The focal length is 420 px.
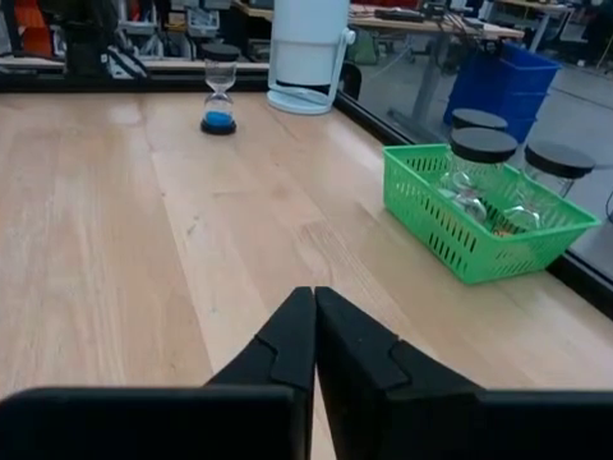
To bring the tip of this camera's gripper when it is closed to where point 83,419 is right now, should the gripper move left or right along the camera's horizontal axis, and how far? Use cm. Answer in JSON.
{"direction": "left", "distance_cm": 2.1}

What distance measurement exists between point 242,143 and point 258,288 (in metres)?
0.253

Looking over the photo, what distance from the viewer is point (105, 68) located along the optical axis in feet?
1.877

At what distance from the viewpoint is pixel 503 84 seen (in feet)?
8.738

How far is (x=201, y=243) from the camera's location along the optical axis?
0.330 m

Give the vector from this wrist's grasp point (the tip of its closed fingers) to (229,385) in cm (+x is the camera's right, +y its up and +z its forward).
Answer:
(-1.2, -0.3, -5.3)

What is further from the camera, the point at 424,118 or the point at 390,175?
the point at 424,118

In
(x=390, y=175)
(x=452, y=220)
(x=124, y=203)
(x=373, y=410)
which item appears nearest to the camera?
(x=373, y=410)

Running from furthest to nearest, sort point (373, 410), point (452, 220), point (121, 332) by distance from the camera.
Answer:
point (452, 220)
point (121, 332)
point (373, 410)

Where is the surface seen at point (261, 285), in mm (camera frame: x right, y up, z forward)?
(-34, -41, 302)

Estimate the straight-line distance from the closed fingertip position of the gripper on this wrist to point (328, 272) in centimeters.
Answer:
21.7

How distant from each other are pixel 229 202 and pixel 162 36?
77.57 inches

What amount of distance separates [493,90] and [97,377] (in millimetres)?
2991

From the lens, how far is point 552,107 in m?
3.833

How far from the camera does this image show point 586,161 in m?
0.319

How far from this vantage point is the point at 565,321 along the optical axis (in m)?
0.322

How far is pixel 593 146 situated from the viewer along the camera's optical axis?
312.0 cm

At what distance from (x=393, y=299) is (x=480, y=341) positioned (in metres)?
0.063

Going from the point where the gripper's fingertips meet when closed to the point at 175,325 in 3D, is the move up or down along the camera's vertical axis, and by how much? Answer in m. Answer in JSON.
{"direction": "down", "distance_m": 0.042}

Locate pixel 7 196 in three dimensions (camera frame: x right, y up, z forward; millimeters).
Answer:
(-262, 30, 340)

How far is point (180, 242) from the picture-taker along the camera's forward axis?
1.075 feet

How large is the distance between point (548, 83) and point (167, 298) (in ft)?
10.175

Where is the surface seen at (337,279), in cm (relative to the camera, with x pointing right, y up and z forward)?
(2.3, -3.8, 32.1)

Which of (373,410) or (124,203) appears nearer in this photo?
(373,410)

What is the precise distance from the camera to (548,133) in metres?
3.244

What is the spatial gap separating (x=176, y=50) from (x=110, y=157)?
1.850 meters

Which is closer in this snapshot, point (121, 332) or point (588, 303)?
point (121, 332)
